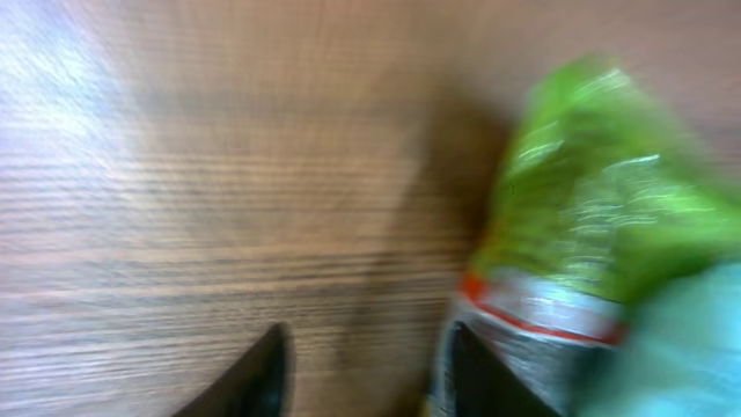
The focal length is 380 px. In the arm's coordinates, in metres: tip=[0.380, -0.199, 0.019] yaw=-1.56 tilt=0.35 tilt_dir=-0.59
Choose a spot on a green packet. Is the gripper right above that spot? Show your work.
Green packet: pixel (614, 220)
Going straight down, the gripper lands at: (352, 300)
Offset right in the picture ~ 0.061 m
Offset up in the picture ~ 0.031 m
Picture right, in the arm's axes = (cos(yaw), sin(yaw)) = (cos(-1.56), sin(-1.56)) = (0.011, -1.000)
Picture up, in the arm's axes = (-sin(yaw), cos(yaw)) = (1.000, 0.011)
Move = offset right * picture right + offset up * picture up = 0.061 * (0.011, -1.000) + 0.031 * (1.000, 0.011) = (0.032, -0.061) m
Target = tip + move = (0.380, -0.199) + (0.032, -0.061) = (0.412, -0.260) m
Length of the move = sqrt(0.032**2 + (-0.061)**2) = 0.069 m
Lined up (within 0.02 m)? 0.069 >= 0.02, so no
